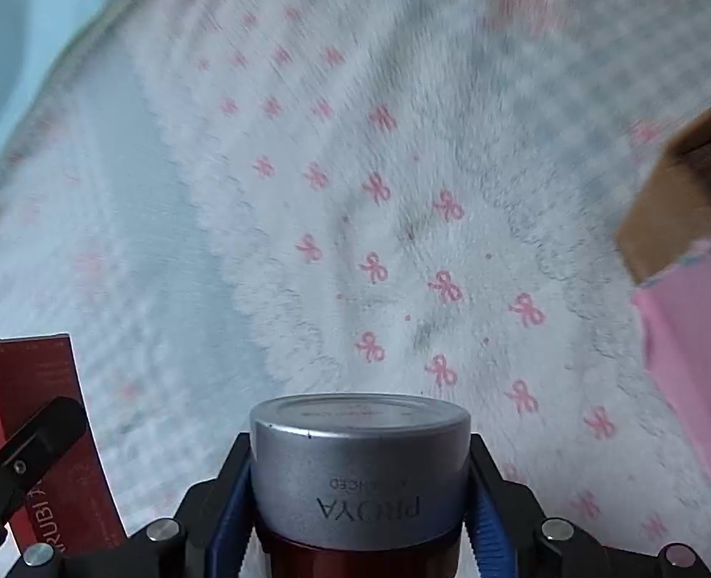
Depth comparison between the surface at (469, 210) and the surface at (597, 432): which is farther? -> The surface at (469, 210).
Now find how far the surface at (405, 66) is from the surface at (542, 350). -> Approximately 165 mm.
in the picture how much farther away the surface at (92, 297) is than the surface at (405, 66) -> Approximately 81 mm.
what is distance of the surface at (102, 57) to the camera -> Approximately 347 mm.
